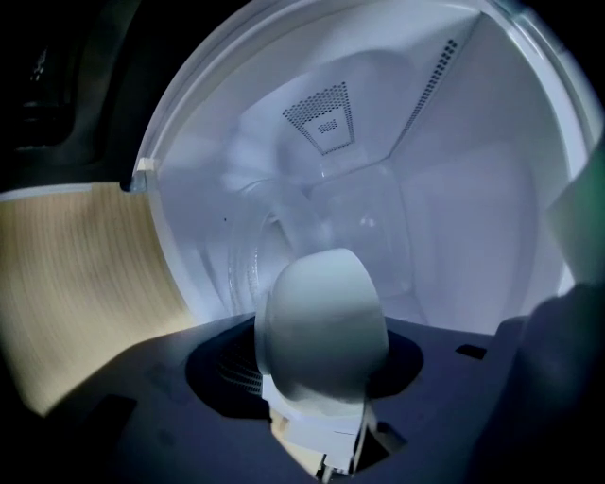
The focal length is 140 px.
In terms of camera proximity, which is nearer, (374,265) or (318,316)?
(318,316)

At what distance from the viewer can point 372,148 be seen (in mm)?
185

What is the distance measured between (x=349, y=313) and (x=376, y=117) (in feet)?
0.595

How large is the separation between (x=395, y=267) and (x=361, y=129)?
0.858 ft

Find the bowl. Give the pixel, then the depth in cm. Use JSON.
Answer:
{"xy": [321, 326], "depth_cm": 6.7}

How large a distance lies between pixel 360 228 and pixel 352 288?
0.228m

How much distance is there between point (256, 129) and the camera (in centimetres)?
10.1

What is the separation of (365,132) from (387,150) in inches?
2.70

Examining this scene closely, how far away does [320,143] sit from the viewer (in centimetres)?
15.8

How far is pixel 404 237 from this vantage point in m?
0.247

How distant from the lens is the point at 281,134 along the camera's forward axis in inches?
4.71

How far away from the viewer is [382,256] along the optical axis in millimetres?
276

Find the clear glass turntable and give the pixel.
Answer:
[249, 261]

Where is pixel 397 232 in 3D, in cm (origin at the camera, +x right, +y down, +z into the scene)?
(18.1, -1.7, 25.1)

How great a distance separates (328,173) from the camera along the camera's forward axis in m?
0.245

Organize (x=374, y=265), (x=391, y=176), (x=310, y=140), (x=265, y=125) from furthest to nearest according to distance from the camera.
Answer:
(x=374, y=265) > (x=391, y=176) > (x=310, y=140) > (x=265, y=125)

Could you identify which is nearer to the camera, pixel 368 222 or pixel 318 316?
pixel 318 316

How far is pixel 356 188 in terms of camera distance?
10.14 inches

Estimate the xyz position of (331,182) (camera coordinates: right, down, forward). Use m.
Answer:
(0.052, -0.114, 0.266)
